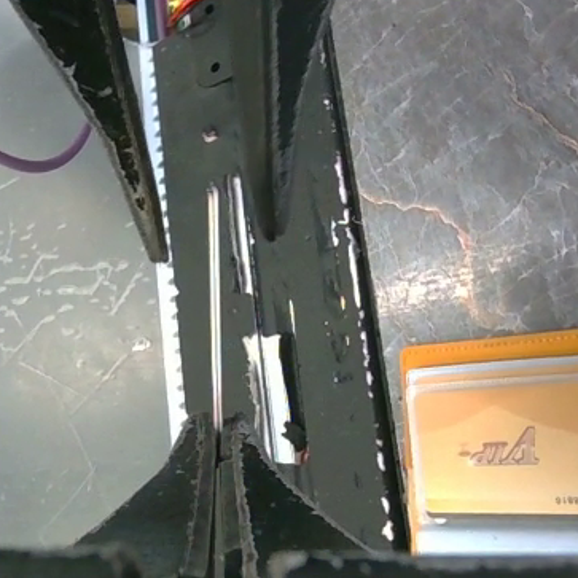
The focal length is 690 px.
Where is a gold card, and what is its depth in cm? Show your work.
Pixel: (527, 441)
Endpoints: (523, 512), (525, 377)
Size in the image = √((525 − 523)² + (512 − 377)²) = 135 px
True size ≈ 5.7 cm
Depth = focal length × true size / size in the image = 690 × 5.7 / 135 = 29.1 cm
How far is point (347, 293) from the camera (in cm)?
35.7
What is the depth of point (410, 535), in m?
0.323
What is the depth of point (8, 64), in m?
0.533
